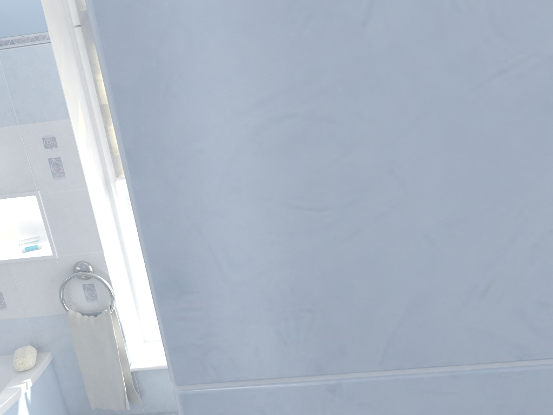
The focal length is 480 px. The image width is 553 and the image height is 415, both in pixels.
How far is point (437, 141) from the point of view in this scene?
0.20m

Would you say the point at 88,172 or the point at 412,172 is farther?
the point at 88,172

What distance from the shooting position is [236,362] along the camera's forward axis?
0.24m

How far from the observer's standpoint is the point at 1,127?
88.4 inches

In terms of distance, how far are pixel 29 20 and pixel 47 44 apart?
0.39ft

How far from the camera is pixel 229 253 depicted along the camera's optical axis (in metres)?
0.22

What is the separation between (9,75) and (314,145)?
7.81 feet

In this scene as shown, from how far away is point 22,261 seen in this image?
2448 mm

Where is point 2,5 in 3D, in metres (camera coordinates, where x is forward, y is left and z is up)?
(2.08, 1.19, 0.88)

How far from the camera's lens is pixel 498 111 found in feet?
0.64

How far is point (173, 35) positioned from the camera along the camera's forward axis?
0.19 m

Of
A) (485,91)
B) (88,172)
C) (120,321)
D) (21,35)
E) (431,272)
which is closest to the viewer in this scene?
(485,91)

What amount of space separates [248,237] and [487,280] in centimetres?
11

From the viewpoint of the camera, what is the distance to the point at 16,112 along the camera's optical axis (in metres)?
2.22

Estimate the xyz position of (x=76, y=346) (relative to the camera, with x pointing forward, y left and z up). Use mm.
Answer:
(2513, 1047, -727)

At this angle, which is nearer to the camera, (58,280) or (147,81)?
(147,81)

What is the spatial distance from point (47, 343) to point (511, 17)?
2.88 metres

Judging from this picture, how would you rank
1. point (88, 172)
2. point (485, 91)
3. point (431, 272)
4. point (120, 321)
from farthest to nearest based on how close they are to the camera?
1. point (120, 321)
2. point (88, 172)
3. point (431, 272)
4. point (485, 91)

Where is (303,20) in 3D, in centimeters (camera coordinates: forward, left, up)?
(19, -1, 7)

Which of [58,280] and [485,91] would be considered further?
[58,280]

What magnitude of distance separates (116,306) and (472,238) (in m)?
2.52

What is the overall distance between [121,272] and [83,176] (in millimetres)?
584

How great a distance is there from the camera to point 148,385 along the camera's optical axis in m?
2.65
